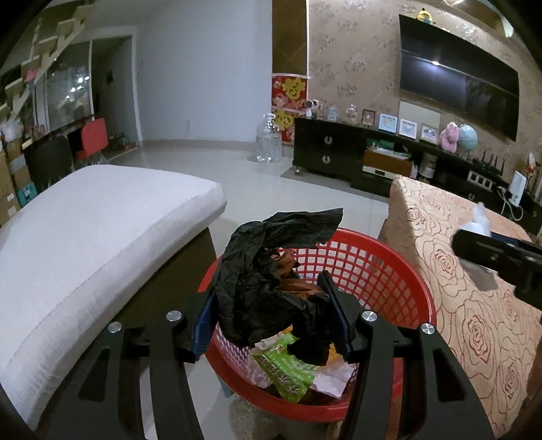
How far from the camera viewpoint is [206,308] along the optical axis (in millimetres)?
81

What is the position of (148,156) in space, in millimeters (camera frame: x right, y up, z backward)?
(-1543, 864, -2214)

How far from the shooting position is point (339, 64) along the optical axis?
128.5 cm

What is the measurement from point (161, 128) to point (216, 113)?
3.548 ft

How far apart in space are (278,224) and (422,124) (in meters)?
1.525

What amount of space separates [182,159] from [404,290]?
2214 millimetres

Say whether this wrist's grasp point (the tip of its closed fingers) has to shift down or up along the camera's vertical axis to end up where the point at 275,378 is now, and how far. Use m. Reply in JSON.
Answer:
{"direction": "down", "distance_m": 0.097}

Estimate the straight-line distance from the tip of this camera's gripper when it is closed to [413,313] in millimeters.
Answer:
145

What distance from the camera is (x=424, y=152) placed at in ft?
3.795

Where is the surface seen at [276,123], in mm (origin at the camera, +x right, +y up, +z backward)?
(50, 908, -1717)

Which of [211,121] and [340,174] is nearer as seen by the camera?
[340,174]

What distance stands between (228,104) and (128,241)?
83.59 inches

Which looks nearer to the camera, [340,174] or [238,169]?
[340,174]

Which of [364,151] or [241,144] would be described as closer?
[364,151]

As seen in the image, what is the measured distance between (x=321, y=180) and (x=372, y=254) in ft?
4.437

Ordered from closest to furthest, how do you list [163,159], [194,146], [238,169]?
[238,169] < [163,159] < [194,146]

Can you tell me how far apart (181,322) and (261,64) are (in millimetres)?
2144

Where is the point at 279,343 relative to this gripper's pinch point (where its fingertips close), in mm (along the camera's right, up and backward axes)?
(8, -77, -47)

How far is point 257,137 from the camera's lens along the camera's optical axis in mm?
1750

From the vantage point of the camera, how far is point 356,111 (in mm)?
1197

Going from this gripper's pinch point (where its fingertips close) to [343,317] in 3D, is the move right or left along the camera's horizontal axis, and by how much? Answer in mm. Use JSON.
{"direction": "right", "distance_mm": 29}

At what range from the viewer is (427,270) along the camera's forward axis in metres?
0.254

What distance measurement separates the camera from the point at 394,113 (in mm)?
1312

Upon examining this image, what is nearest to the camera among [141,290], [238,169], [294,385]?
[294,385]

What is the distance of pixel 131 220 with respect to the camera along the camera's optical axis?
1.015 ft

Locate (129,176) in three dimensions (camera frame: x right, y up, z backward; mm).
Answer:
(-384, 133, -465)

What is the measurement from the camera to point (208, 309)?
82mm
